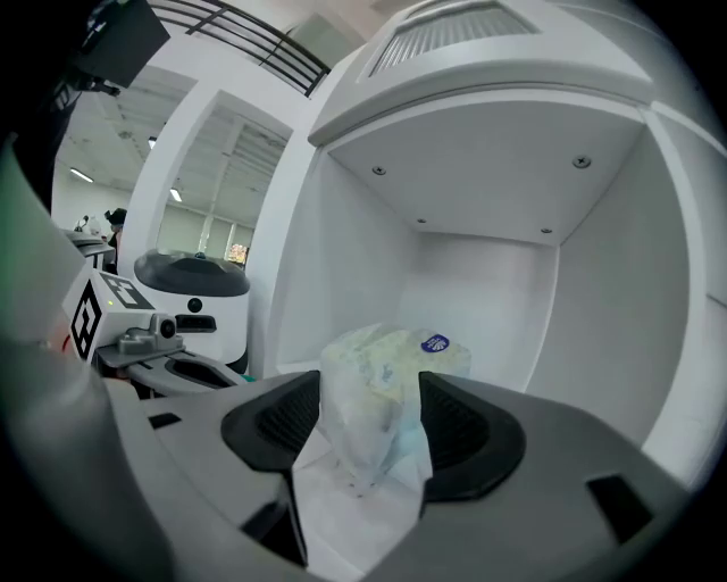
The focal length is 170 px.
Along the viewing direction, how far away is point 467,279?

I'd say 27.0 centimeters.

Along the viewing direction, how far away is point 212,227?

I'd say 413.5 centimeters.

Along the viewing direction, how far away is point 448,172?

I'd say 13.6 centimeters.

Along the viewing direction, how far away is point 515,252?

I'd say 22.3 centimeters.

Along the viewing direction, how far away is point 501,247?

I'd say 23.7 centimeters.

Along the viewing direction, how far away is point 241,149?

I'd say 160.4 centimeters.

